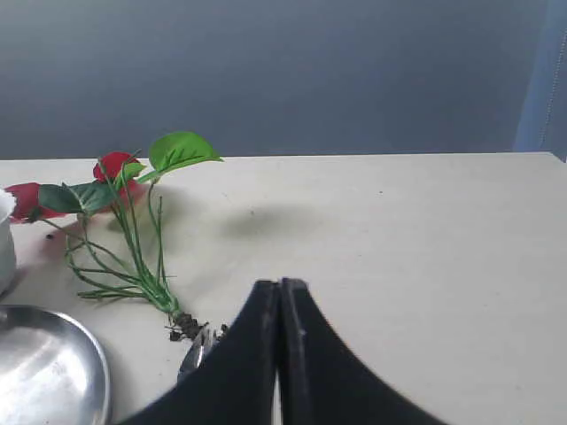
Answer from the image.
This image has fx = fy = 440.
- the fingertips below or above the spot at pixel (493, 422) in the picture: above
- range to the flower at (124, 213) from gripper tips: 408 mm
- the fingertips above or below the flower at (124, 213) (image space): below
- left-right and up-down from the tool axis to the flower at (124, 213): left 171 mm, down 119 mm
